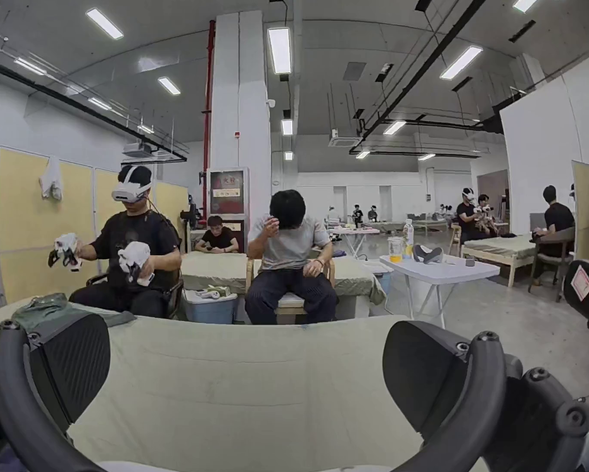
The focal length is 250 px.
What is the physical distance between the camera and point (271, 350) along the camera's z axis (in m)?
0.822

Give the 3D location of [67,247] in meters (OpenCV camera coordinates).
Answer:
(-1.059, 0.095, 0.825)

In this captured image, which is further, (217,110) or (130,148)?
(130,148)

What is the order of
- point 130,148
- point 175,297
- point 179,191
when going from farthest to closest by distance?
1. point 130,148
2. point 179,191
3. point 175,297

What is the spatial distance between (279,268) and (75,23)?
675.2 cm

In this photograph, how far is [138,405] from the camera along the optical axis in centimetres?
44.4

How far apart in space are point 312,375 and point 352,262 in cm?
185.1

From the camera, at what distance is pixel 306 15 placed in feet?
13.000

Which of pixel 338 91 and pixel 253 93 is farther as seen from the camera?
pixel 338 91

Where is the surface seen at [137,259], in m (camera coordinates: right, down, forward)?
(-0.651, 0.119, 0.891)

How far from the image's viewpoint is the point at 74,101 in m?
3.541

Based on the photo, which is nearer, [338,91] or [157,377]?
[157,377]

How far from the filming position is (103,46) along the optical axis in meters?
3.568

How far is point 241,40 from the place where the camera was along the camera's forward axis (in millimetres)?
3769

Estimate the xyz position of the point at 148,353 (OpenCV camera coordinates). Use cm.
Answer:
(-47.4, 42.4, 68.7)

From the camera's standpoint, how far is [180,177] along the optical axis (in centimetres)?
961.9

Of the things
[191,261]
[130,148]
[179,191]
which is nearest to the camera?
[191,261]

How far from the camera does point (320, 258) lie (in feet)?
5.000

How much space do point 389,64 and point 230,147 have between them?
5784 mm

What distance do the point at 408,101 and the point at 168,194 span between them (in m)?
9.263

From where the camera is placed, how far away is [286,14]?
12.596 ft

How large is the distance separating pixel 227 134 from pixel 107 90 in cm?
593.0

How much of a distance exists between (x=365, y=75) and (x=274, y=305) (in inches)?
315.69
